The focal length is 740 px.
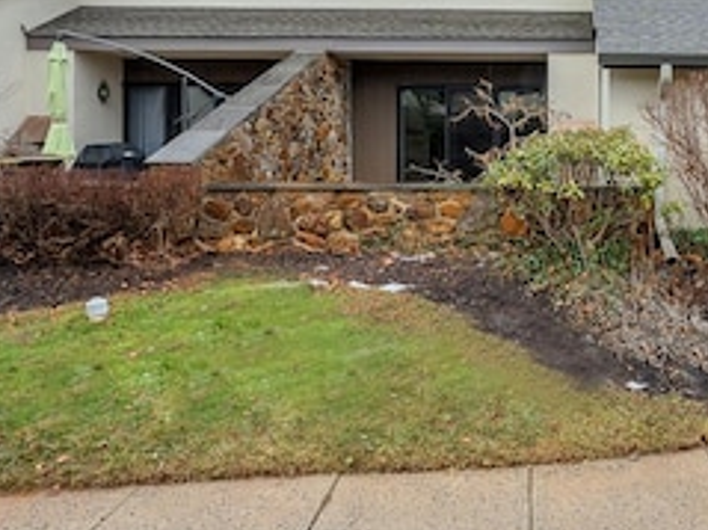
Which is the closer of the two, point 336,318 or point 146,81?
point 336,318

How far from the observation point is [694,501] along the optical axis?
122 inches

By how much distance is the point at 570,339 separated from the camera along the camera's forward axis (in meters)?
4.97

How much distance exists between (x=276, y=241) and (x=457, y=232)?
185 centimetres

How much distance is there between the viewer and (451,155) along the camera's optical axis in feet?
41.4

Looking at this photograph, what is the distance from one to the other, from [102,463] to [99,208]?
404 centimetres

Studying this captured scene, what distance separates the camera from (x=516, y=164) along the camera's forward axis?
6.38 m

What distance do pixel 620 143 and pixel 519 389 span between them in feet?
8.85

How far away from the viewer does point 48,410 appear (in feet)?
15.8

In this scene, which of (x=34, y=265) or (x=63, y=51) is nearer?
(x=34, y=265)

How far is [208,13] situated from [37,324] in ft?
26.3

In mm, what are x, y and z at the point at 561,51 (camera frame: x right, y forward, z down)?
(3076, 10500, -3196)

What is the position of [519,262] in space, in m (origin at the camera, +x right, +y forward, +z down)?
(1.47, 6.43, -0.02)

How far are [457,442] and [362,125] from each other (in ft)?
31.8

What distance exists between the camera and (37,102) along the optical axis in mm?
12735

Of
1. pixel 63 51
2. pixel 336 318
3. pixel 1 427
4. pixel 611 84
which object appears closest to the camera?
pixel 1 427

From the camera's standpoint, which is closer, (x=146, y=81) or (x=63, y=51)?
(x=63, y=51)

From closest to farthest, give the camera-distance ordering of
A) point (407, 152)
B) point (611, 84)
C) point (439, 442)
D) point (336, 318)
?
point (439, 442) → point (336, 318) → point (611, 84) → point (407, 152)

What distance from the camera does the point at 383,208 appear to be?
785 cm

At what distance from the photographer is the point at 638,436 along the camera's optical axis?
3688mm

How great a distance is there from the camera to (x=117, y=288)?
24.2 feet

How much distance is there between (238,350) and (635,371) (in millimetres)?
2526

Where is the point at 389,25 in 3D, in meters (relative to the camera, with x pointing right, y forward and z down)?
(0.59, 11.69, -3.81)
